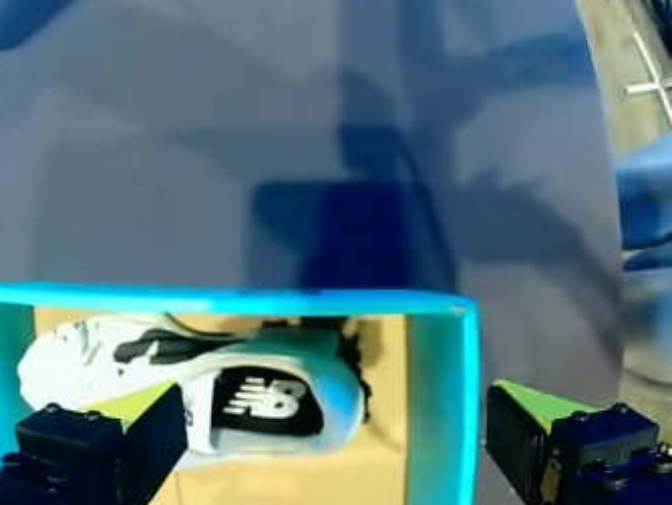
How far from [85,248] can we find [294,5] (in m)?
0.314

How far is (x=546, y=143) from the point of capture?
37.8 centimetres

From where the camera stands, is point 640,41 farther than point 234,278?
Yes

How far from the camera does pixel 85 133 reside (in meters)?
0.357

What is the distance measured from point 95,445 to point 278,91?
1.164 feet

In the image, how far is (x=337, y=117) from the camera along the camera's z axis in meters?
0.369

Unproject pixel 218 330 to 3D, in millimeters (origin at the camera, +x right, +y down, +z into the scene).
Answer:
(-99, 67, 347)

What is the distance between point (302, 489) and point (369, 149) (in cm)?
31.2

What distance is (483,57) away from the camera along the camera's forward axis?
381mm

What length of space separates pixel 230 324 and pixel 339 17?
30.9 centimetres

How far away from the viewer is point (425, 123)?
373 mm

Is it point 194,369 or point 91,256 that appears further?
point 91,256

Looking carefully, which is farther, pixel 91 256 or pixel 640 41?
pixel 640 41

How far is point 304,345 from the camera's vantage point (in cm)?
29.4

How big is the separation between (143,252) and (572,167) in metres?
0.420

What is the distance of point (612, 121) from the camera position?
122.2 centimetres

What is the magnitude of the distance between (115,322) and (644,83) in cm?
179.9

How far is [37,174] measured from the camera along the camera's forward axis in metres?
0.351

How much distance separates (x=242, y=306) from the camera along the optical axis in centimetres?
21.5

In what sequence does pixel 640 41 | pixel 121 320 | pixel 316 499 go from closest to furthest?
pixel 121 320 → pixel 316 499 → pixel 640 41

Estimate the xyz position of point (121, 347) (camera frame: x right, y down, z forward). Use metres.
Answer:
(-0.157, 0.071, 0.281)

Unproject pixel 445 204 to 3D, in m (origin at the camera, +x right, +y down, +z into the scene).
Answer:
(0.097, -0.042, 0.368)

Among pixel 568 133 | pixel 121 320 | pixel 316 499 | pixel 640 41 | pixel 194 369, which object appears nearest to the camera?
pixel 194 369
